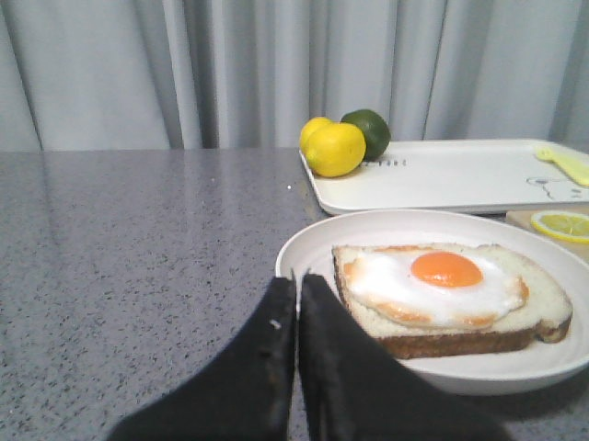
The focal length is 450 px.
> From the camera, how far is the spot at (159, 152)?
Looks like 27.1 in.
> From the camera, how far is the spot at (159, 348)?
Looks like 10.0 in.
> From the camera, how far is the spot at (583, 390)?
Looks like 8.8 in.
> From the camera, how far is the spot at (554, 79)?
Looks like 29.6 in.
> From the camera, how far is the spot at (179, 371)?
Looks like 9.3 in.
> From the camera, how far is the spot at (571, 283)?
Looks like 11.4 in.
